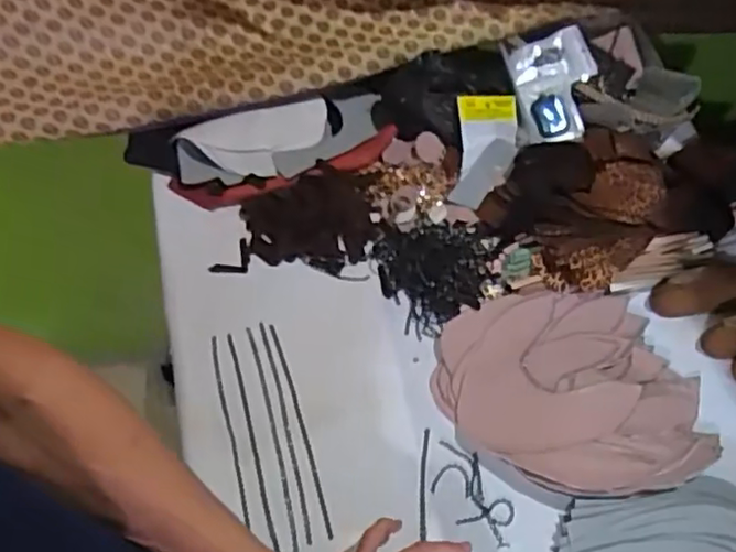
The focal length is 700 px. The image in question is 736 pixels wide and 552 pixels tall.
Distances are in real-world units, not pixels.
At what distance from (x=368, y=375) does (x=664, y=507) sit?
1.031 ft

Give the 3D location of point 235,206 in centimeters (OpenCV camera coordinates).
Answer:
(-15.3, -7.9, 84.3)

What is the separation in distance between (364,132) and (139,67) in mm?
283

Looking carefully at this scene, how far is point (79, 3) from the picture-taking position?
87.7cm

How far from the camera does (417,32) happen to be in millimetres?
920

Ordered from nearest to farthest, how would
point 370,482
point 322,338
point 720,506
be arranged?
1. point 720,506
2. point 370,482
3. point 322,338

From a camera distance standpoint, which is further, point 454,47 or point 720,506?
point 454,47

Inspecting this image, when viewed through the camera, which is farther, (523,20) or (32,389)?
(523,20)

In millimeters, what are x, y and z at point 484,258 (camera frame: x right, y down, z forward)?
(133, -19, 789)

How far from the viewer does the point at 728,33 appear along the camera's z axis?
1057mm

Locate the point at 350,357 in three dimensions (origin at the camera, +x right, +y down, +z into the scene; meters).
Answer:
(-0.017, 0.087, 0.739)

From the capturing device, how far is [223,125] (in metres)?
0.867

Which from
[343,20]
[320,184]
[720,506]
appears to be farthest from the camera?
[343,20]

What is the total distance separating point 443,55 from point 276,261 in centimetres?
33.3

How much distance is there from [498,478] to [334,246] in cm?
31.5

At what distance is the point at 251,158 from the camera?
2.817ft

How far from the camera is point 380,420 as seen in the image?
701 millimetres

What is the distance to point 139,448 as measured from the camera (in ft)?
1.412

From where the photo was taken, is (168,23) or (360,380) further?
(168,23)

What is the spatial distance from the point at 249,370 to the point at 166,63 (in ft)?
1.395

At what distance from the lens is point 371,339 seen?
74.7 centimetres

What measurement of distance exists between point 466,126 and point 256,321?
1.087ft

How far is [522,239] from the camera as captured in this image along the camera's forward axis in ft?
2.558
